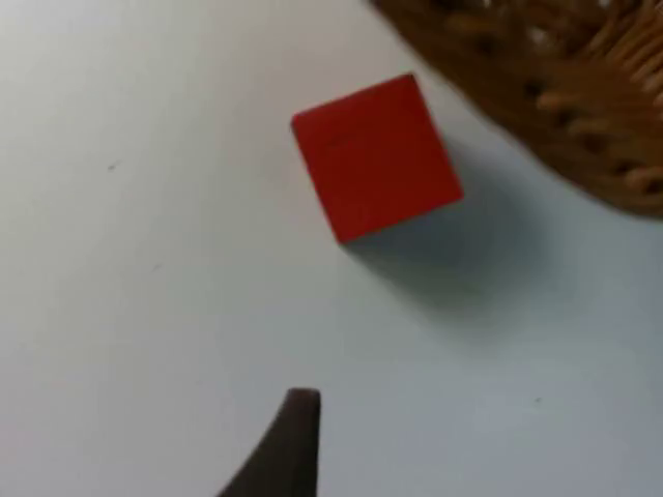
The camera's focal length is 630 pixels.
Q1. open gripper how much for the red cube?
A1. Probably around 47 millimetres.

